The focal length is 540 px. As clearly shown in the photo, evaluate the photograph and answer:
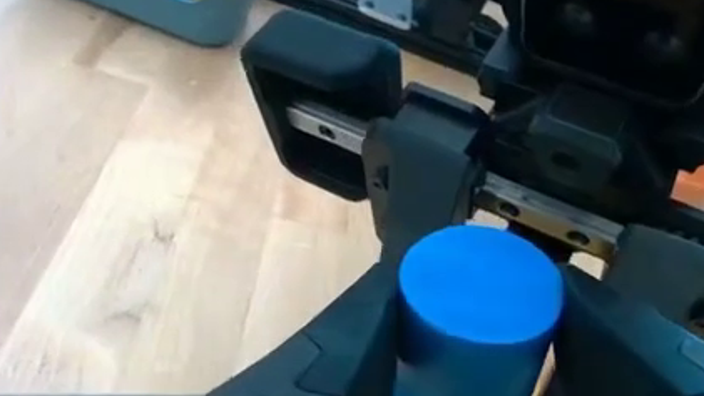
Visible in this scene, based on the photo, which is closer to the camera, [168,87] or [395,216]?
[395,216]

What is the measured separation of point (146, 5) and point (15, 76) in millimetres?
96

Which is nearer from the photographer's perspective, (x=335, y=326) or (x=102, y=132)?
(x=335, y=326)

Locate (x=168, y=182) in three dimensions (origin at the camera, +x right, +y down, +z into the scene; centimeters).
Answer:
(-10.3, -0.8, 32.6)

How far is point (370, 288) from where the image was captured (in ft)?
0.308

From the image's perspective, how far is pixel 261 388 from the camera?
6.3 centimetres

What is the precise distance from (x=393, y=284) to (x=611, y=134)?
60 mm

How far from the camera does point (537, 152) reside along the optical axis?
4.88 inches

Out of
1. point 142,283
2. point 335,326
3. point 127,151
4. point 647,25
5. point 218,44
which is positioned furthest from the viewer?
point 218,44

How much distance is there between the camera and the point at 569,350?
0.088 m

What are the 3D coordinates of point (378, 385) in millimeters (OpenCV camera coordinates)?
(4, 28, 81)

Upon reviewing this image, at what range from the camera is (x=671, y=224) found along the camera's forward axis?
0.123 m

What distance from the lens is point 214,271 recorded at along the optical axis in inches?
11.75

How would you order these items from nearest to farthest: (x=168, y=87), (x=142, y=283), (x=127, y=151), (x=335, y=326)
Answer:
(x=335, y=326) < (x=142, y=283) < (x=127, y=151) < (x=168, y=87)

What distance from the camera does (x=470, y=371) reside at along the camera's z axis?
8.9 centimetres

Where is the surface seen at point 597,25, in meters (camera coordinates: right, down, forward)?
(0.051, -0.036, 0.106)

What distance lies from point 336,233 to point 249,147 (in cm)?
8.2

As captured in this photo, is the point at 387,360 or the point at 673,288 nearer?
the point at 387,360

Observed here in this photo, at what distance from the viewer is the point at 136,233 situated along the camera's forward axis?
0.299 m

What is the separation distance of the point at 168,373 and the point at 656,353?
236 millimetres

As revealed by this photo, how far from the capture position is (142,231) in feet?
0.987

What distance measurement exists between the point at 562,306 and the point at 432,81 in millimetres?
416

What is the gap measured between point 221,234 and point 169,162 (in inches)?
2.26
